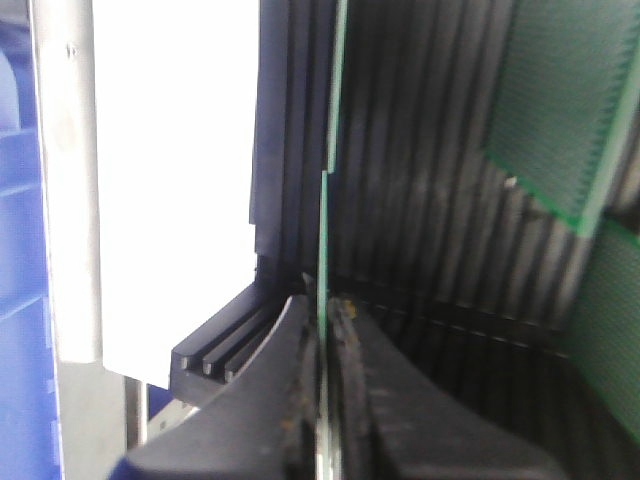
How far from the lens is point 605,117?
0.119 m

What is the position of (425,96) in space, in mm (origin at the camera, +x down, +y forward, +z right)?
(-48, 193, 41)

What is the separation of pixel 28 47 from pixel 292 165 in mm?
153

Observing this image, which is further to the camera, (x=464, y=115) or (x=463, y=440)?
(x=464, y=115)

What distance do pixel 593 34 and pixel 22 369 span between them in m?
0.322

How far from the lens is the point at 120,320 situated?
325mm

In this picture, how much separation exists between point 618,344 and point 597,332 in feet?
0.042

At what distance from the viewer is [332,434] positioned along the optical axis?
10.1 cm

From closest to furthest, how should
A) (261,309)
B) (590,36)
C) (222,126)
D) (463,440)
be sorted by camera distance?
(463,440) → (590,36) → (261,309) → (222,126)

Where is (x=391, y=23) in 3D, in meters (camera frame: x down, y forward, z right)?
(-0.075, 0.189, 0.027)

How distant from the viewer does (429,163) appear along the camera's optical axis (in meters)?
0.201

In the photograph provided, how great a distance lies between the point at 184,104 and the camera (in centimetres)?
26.8

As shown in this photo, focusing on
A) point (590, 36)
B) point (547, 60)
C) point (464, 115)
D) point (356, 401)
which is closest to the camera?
point (356, 401)

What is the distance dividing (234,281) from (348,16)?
0.525 ft

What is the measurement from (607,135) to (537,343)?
0.380 ft

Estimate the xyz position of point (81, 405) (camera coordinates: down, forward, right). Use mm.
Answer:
(126, 332, -160)

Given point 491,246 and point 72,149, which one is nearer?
point 491,246

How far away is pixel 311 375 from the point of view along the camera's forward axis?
3.72 inches

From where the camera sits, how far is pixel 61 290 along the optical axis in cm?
29.7

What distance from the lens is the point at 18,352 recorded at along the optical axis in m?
0.282

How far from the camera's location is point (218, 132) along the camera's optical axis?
26.5 cm

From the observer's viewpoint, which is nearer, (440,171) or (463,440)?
(463,440)

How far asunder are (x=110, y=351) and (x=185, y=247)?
0.344 ft
